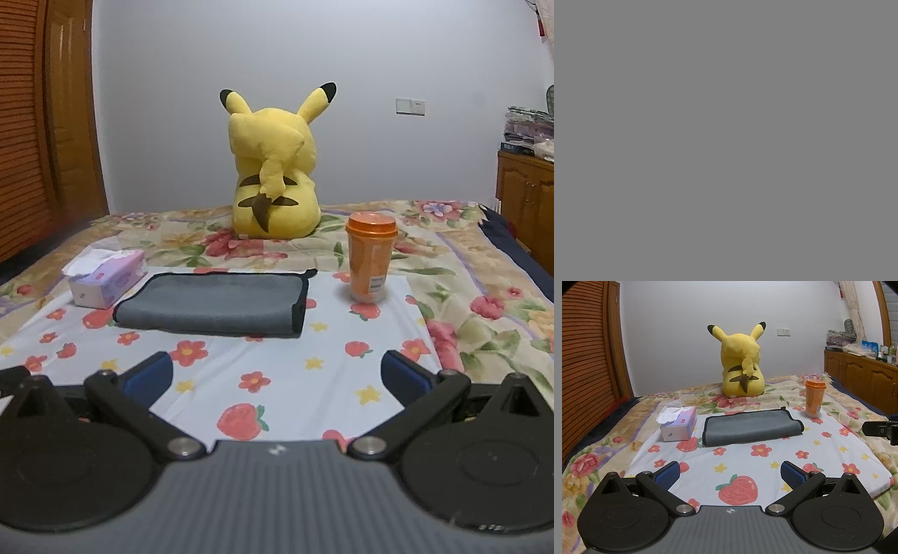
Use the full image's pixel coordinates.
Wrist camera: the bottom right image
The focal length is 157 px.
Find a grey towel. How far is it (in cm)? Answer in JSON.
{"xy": [752, 428], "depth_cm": 47.1}
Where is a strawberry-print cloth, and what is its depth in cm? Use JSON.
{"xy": [751, 470], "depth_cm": 34.1}
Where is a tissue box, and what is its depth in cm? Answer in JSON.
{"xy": [678, 423], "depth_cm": 45.5}
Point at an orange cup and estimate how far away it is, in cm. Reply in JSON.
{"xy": [814, 398], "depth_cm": 50.1}
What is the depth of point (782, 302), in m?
1.362
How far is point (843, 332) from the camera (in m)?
1.239
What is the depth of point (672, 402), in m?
0.529
